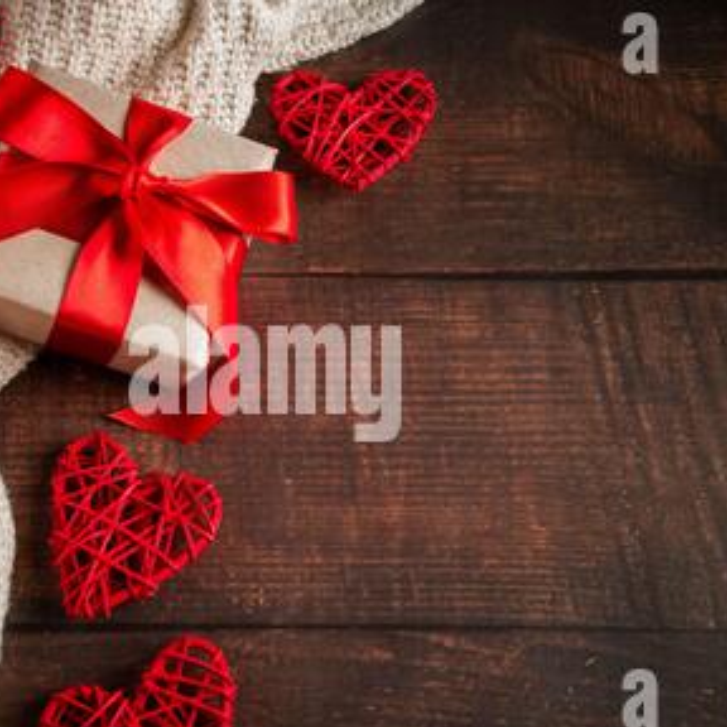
Next, the distance between the ribbon tail at pixel <210, 395> and the kraft paper gift box at pixel <49, 258>. Answer in metres.
Answer: ~0.075 meters
